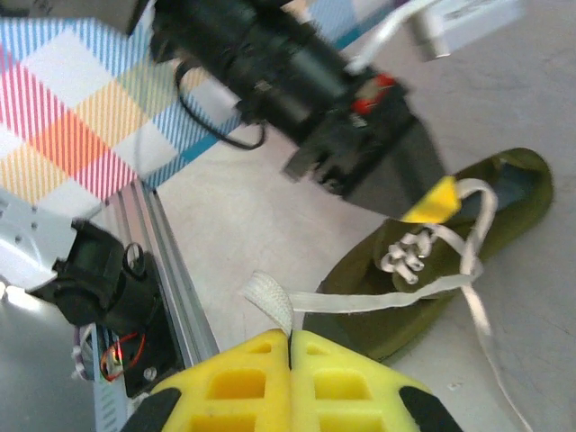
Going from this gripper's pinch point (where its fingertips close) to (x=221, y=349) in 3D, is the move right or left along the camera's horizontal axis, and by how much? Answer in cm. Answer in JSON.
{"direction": "left", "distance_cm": 6.8}

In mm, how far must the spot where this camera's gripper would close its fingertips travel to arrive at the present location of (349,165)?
126

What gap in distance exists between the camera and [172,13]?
17.7 cm

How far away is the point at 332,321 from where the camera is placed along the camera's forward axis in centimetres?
30.3

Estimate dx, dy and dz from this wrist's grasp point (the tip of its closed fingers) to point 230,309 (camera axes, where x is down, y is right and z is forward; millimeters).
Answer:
(69, -62, 309)

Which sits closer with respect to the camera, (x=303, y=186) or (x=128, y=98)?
(x=303, y=186)

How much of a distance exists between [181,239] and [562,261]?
0.439 metres

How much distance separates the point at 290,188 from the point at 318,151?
313 millimetres

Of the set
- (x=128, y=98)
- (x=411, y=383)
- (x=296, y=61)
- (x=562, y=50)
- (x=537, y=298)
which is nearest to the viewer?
(x=411, y=383)

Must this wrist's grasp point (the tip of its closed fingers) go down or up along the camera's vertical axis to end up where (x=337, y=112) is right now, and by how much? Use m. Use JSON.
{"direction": "up", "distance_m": 0.082}

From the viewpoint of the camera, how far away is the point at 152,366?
38.3 cm

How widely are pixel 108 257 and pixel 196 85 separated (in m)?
0.378

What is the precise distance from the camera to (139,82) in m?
0.580

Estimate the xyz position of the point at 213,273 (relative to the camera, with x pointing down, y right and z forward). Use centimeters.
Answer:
(7.0, -8.8, 44.6)

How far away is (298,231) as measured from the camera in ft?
1.409

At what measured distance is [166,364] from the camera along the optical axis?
38.1 centimetres

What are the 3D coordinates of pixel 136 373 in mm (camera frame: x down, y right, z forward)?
(172, -162, 385)

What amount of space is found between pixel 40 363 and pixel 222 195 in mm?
332

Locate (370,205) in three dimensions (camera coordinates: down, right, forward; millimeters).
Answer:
(-6, 48, 196)

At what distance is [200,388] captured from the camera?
6.4 cm

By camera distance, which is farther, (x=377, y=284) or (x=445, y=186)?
(x=377, y=284)

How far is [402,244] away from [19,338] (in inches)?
20.82

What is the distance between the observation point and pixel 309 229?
0.423 m

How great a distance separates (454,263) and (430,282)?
0.023m

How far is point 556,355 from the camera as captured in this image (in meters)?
0.256

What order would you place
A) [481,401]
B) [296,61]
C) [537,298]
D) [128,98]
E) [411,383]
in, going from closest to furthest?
[411,383] → [296,61] → [481,401] → [537,298] → [128,98]
